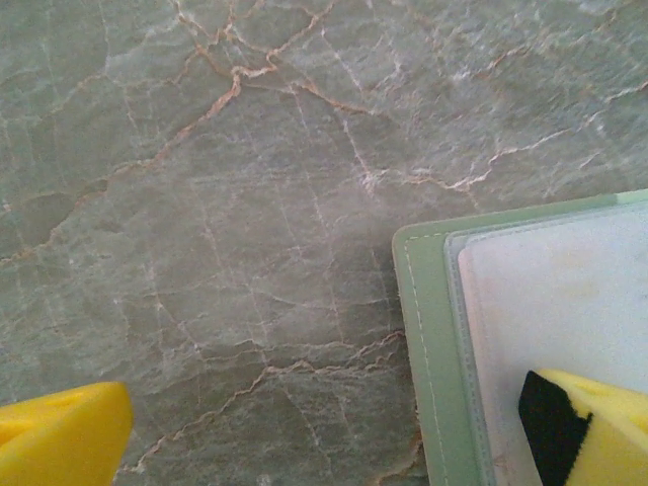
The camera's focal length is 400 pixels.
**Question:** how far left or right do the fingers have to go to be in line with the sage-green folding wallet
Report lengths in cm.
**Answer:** 3.2cm to the right

